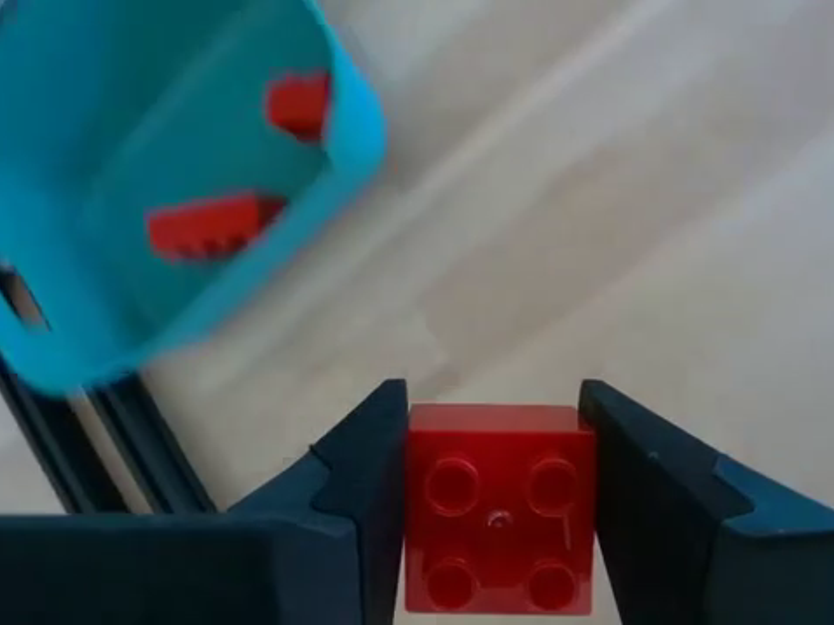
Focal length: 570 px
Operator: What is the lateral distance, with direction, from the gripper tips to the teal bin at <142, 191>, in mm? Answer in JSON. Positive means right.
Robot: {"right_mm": -185}
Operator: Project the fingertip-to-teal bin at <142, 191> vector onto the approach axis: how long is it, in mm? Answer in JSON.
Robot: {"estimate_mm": 235}
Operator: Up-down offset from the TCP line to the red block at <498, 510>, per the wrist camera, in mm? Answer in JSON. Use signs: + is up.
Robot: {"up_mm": -3}
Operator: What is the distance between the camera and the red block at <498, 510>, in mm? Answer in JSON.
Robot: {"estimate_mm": 88}
